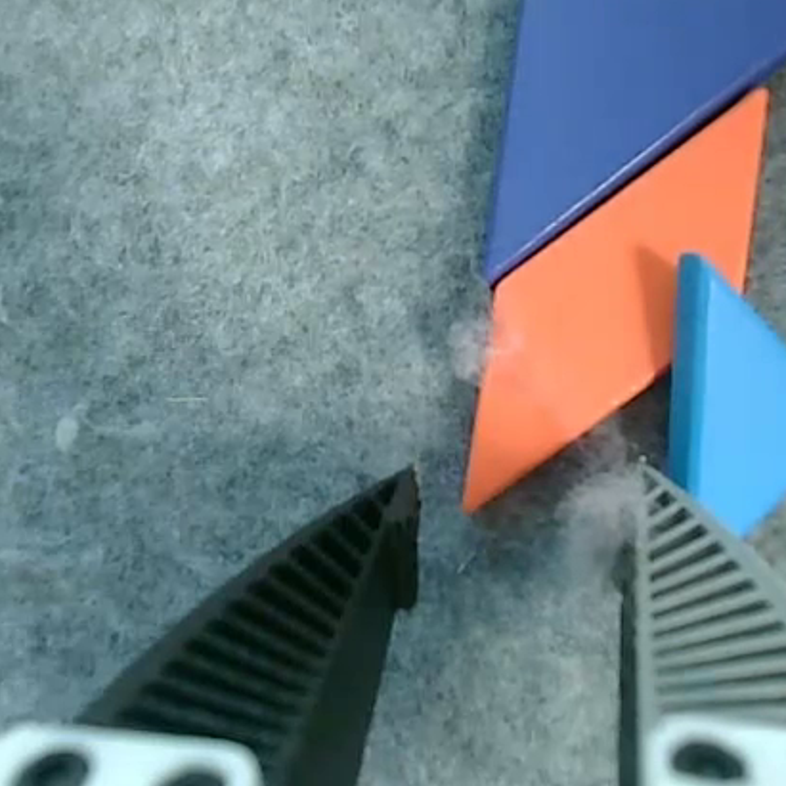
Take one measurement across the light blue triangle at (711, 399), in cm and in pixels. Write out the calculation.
Actual span ≈ 2.0 cm
Opposite edges: (668, 441), (777, 337)
Span in the image = √((777 - 668)² + (441 - 337)²) = 151 px
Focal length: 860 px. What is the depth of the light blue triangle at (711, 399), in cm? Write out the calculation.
Distance = focal length × actual span / span in the image = 860 × 2.0 / 151 = 11.4 cm
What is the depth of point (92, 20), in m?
0.155
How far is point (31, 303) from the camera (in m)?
0.152
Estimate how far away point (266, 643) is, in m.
0.094
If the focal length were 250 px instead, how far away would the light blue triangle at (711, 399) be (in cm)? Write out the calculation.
Distance = focal length × actual span / span in the image = 250 × 2.0 / 151 = 3.3 cm
